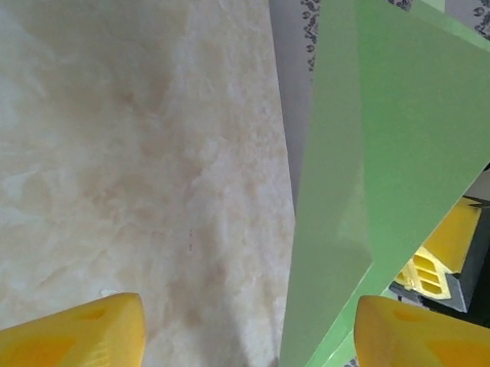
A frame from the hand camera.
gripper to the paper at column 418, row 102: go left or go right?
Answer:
right
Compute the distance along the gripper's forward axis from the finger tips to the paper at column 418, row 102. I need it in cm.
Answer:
5.7
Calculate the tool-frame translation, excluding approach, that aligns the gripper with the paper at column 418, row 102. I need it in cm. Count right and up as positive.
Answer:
[5.4, 3.4]
